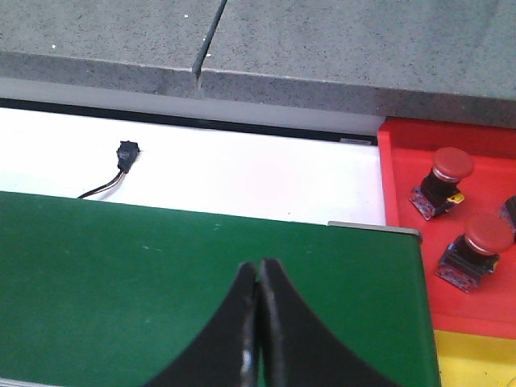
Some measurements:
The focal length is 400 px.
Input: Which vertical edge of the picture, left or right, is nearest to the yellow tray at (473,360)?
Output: right
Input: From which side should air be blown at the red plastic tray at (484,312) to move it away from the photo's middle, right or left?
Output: left
